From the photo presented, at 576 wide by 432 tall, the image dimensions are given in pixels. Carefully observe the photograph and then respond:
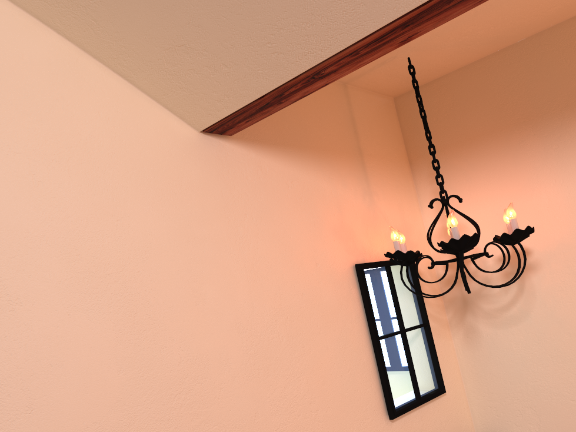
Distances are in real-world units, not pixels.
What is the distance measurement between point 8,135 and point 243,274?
2.64ft

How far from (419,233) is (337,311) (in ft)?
2.67

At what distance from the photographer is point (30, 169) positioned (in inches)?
52.7

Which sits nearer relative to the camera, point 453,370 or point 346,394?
point 346,394

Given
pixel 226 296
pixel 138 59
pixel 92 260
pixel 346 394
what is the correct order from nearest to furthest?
pixel 92 260, pixel 138 59, pixel 226 296, pixel 346 394

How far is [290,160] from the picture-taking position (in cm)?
208

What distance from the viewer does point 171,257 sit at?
5.13 feet

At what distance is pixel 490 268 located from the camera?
2449 millimetres

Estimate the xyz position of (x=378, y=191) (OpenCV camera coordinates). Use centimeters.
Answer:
(43, -11, 247)

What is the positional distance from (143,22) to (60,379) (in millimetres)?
953

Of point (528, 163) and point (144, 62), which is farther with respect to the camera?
point (528, 163)

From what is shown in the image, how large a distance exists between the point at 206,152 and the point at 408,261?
1.00 metres

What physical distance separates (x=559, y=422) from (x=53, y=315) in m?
2.13

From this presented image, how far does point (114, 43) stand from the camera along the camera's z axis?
1513 millimetres

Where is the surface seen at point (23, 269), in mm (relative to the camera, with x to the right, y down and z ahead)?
(-642, 130, 1259)

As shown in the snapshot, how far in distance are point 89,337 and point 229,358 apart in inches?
18.1

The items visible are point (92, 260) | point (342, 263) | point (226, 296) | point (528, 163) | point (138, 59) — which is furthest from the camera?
point (528, 163)

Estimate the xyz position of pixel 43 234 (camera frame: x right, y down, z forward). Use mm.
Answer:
(-620, 47, 1315)

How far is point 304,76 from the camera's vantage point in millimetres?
1477

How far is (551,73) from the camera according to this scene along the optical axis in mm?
2285

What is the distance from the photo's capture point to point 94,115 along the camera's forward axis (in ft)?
4.99

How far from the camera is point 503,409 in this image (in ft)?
7.96
